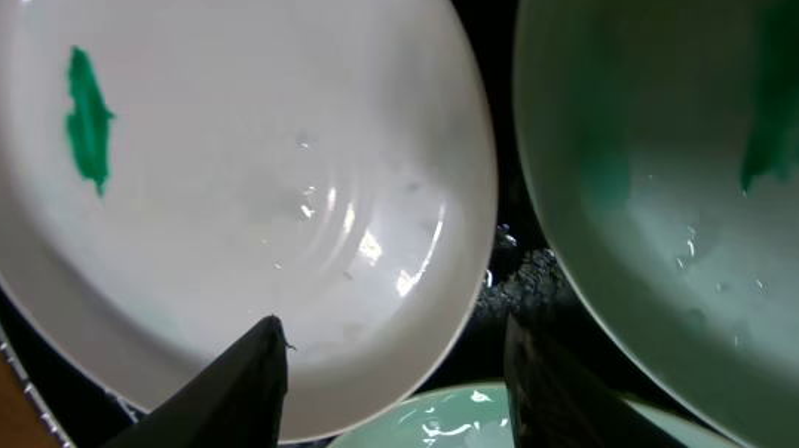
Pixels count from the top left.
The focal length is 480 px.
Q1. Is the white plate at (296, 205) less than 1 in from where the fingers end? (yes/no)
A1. No.

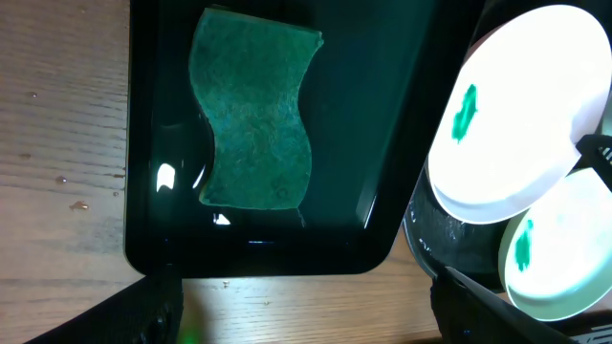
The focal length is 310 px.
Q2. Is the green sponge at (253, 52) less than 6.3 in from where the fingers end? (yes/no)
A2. Yes.

